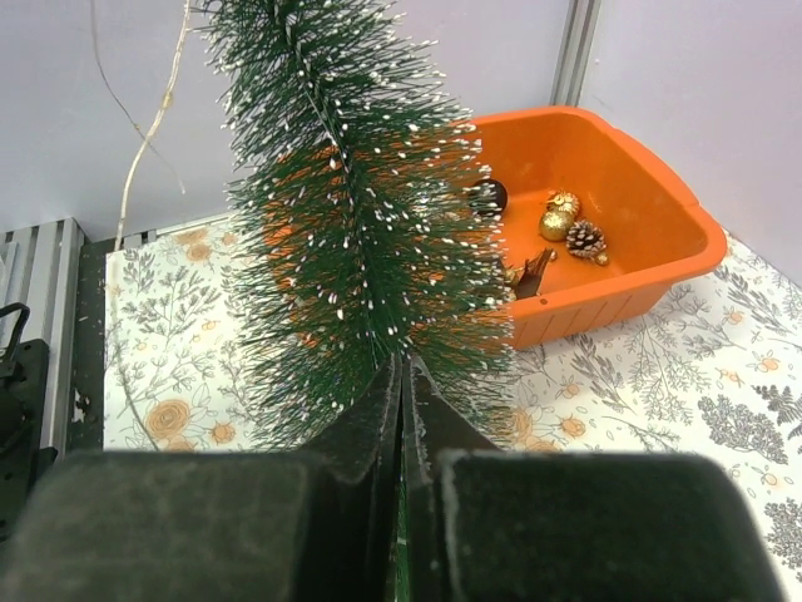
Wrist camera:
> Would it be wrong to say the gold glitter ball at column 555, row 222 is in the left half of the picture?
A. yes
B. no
A. yes
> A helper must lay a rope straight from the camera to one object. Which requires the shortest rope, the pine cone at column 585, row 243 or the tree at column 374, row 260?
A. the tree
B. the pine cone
A. the tree
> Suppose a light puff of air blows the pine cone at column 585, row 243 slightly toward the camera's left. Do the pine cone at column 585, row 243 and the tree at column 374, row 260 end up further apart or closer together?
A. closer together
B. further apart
A. closer together
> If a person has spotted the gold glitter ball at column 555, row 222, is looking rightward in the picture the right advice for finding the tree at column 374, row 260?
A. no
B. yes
A. no
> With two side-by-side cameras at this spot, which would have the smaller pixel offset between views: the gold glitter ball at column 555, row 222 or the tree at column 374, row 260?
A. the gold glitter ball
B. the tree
A. the gold glitter ball
